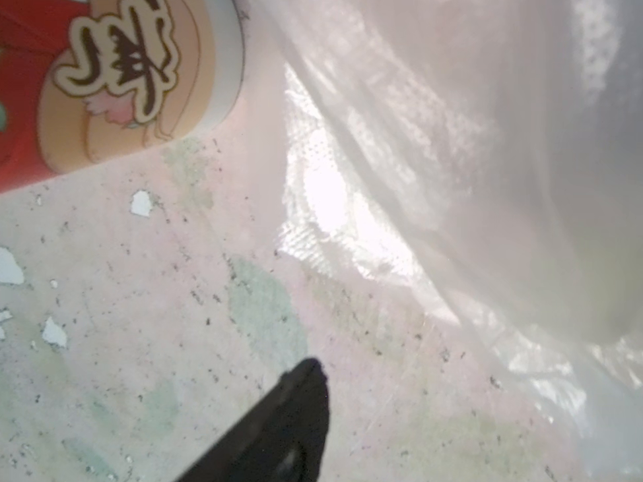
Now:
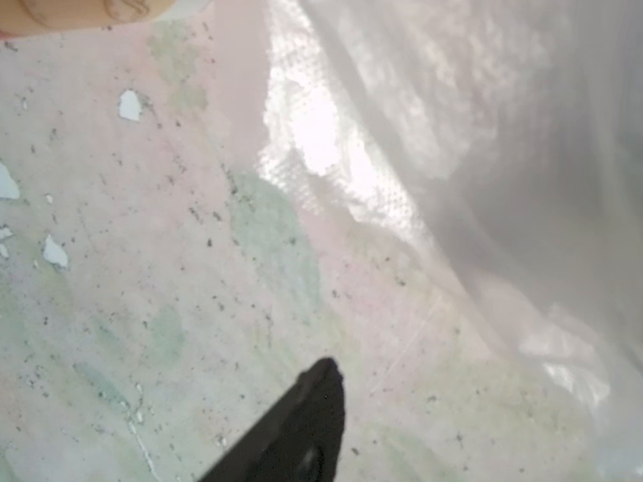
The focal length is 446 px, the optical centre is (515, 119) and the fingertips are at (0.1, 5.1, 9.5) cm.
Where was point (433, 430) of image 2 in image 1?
out of view
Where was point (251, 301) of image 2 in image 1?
[244, 372]
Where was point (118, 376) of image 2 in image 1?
[108, 449]
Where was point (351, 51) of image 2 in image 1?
[357, 138]
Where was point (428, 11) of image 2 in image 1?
[414, 108]
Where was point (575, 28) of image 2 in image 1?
[518, 113]
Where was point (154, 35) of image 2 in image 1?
[169, 147]
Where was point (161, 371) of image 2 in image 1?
[153, 442]
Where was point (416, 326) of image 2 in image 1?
[391, 389]
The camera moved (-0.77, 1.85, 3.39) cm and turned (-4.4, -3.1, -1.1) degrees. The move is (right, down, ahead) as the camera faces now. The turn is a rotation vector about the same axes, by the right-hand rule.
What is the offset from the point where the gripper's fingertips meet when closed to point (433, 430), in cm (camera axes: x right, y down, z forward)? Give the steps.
Same point in image 1: out of view, so can't triangulate
Depth ~ 13.3 cm
Right of the camera ~ -2.5 cm
Down from the camera ~ 8.7 cm
Offset = (right, down, depth) - fingertips = (-2.5, 8.7, 13.3) - (0.1, 5.1, 9.5) = (-2.6, 3.6, 3.8) cm
Would the fingertips close on that exact spot? no
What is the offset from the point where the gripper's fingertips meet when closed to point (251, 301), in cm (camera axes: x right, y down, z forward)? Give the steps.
Same point in image 1: (244, 372)
Lens distortion: small
Corrected for the turn = (244, 372) rotated by (4.4, 3.1, 1.1) degrees = (281, 317)
Shift in x = 281 - 251 = 30 px
Pixels from centre = 281 - 515 = -234 px
Depth = (focal length * move right - pixels from centre * move ahead) / shift = (446 * (-0.77) - (-234) * 3.39) / 30 = (-343.42 - (-793.26)) / 30 = 449.84 / 30 = 15.0 cm
Right of the camera ~ -8.9 cm
Down from the camera ~ 5.7 cm
Offset = (right, down, depth) - fingertips = (-8.9, 5.7, 15.0) - (0.1, 5.1, 9.5) = (-9.0, 0.6, 5.5) cm
Would the fingertips close on that exact spot? no
